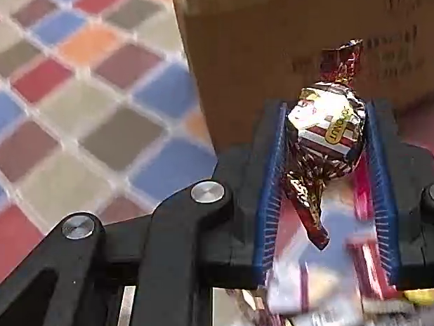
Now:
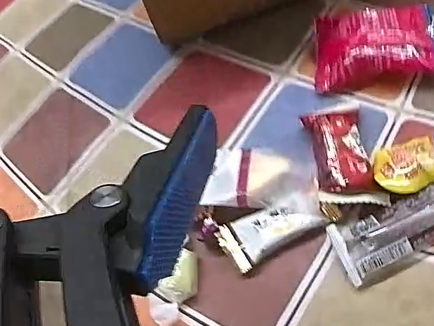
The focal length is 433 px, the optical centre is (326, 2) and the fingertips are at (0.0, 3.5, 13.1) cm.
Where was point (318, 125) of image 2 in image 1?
[359, 247]
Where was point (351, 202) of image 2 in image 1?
[386, 308]
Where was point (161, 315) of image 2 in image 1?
out of view
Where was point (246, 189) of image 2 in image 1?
[307, 298]
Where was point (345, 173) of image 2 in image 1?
[380, 286]
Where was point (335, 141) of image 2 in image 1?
[374, 262]
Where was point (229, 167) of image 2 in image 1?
[292, 279]
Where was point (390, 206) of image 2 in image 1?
[414, 314]
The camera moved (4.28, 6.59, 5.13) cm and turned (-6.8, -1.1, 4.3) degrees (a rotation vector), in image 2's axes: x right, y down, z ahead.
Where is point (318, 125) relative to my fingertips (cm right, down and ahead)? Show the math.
Match in image 1: (359, 247)
Lens distortion: too large to triangulate
Estimated depth ≈ 21.5 cm
Right of the camera ≈ -0.4 cm
Down from the camera ≈ 6.3 cm
Offset = (right, down, depth) - fingertips = (-0.4, 6.3, 21.5) - (0.0, 3.5, 13.1) = (-0.4, 2.8, 8.4) cm
Between the fingers? no
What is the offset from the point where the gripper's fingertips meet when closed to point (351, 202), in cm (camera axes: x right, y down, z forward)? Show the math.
Match in image 1: (386, 308)
Lens distortion: too large to triangulate
Estimated depth ≈ 18.2 cm
Right of the camera ≈ 1.2 cm
Down from the camera ≈ 9.1 cm
Offset = (right, down, depth) - fingertips = (1.2, 9.1, 18.2) - (0.0, 3.5, 13.1) = (1.2, 5.6, 5.1) cm
Between the fingers? no
